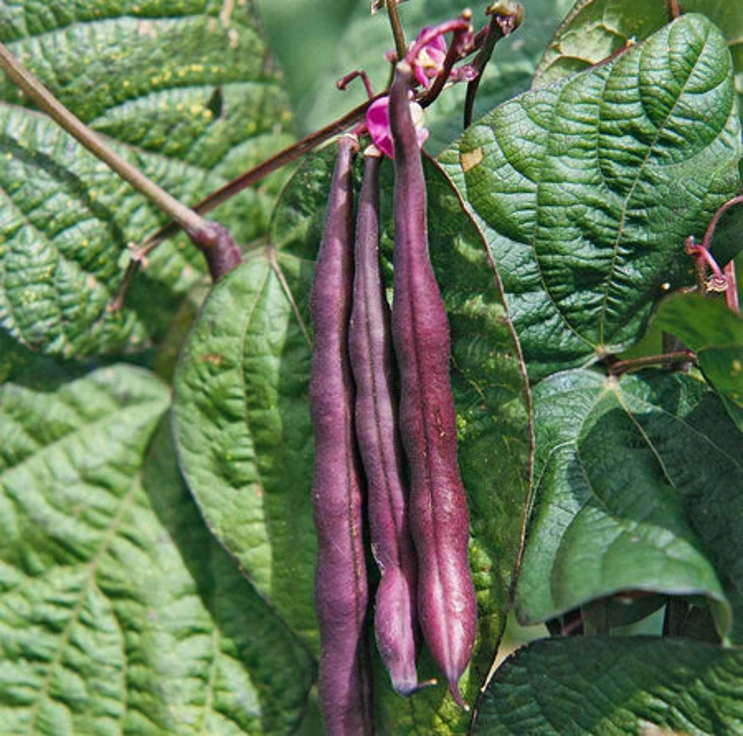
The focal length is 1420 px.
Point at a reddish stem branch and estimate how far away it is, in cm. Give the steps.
Pixel: (651, 360)
Opposite edges: (610, 368), (695, 355)
Apparent span = sqrt((695 - 610)^2 + (368 - 355)^2) = 86 px
Actual span ≈ 1.9 cm
Distance = focal length * actual span / apparent span = 1420 * 1.9 / 86 = 31.4 cm
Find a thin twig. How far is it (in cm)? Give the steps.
Pixel: (263, 170)
Opposite edges: (142, 246), (383, 94)
Apparent span = sqrt((383 - 142)^2 + (246 - 94)^2) = 285 px
Actual span ≈ 6.6 cm
Distance = focal length * actual span / apparent span = 1420 * 6.6 / 285 = 32.9 cm
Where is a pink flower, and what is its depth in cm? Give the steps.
Pixel: (436, 53)
Opposite edges: (413, 71), (469, 32)
Apparent span = sqrt((469 - 413)^2 + (71 - 32)^2) = 68 px
Actual span ≈ 1.4 cm
Distance = focal length * actual span / apparent span = 1420 * 1.4 / 68 = 29.2 cm
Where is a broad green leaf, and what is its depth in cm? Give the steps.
Pixel: (253, 428)
Opposite edges: (240, 266), (302, 639)
Apparent span = sqrt((302 - 240)^2 + (639 - 266)^2) = 378 px
Actual span ≈ 8.7 cm
Distance = focal length * actual span / apparent span = 1420 * 8.7 / 378 = 32.7 cm
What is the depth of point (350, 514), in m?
0.289
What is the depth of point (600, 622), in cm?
30.1
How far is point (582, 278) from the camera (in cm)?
30.5
